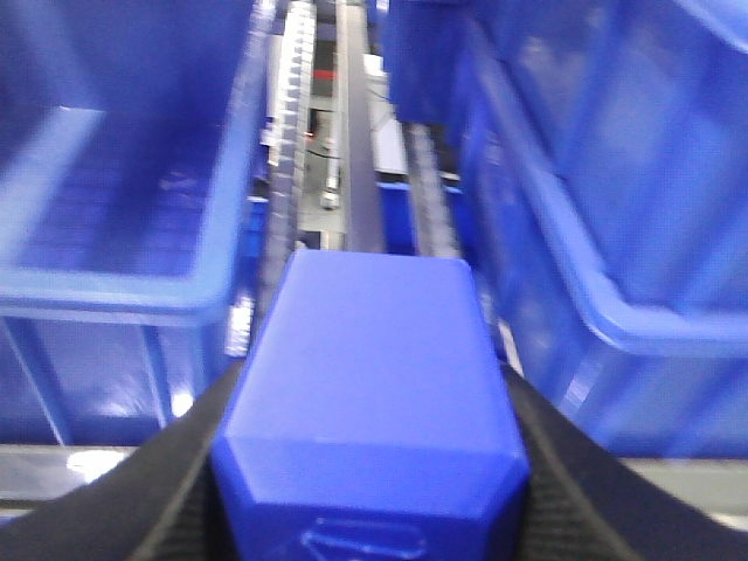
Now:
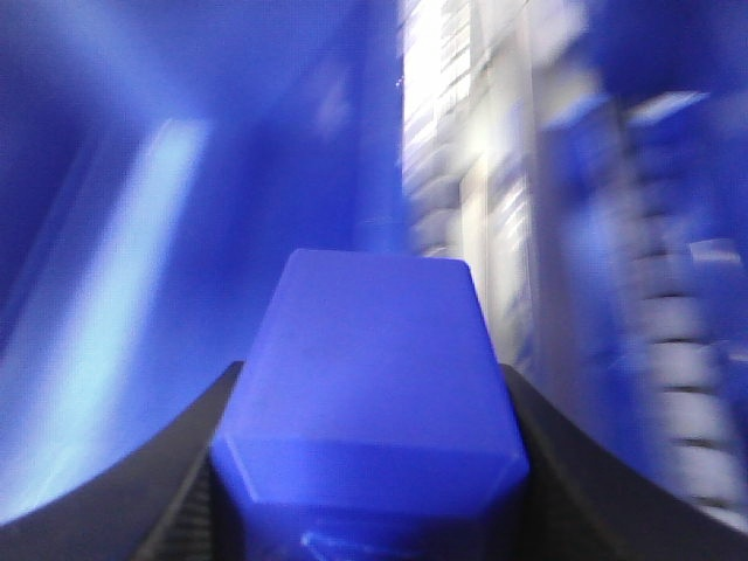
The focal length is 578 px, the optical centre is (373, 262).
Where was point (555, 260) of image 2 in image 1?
[356, 186]
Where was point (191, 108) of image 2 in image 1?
[82, 93]
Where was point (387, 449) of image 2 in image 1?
moved
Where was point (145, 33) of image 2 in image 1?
[58, 25]
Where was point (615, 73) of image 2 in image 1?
[396, 101]
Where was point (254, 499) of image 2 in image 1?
moved
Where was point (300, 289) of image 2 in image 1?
moved
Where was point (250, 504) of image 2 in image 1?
moved
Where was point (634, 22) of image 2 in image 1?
[403, 64]
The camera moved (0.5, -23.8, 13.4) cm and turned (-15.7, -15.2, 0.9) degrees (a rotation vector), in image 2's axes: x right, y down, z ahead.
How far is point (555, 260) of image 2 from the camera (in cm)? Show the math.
Same point in image 1: (356, 186)
Lens distortion: small
Without the rotation = (356, 186) rotated by (15.7, 15.2, -0.9) degrees = (515, 8)
Disparity in y = 8 - 260 = -252 px
Pixels from centre = 8 - 262 = -254 px
Depth = (focal length * move down - pixels from centre * move ahead) / disparity = (578 * (-23.8) - (-254) * 13.4) / (-252) = (-13756.4 - (-3403.6)) / (-252) = -10352.8 / (-252) = 41.1 cm
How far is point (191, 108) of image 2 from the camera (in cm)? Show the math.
Same point in image 1: (82, 93)
Lens distortion: small
Without the rotation = (82, 93) rotated by (15.7, 15.2, -0.9) degrees = (229, -68)
Disparity in y = -68 - 108 = -176 px
Pixels from centre = -68 - 262 = -330 px
Depth = (focal length * move down - pixels from centre * move ahead) / disparity = (578 * (-23.8) - (-330) * 13.4) / (-176) = (-13756.4 - (-4422)) / (-176) = -9334.4 / (-176) = 53.0 cm
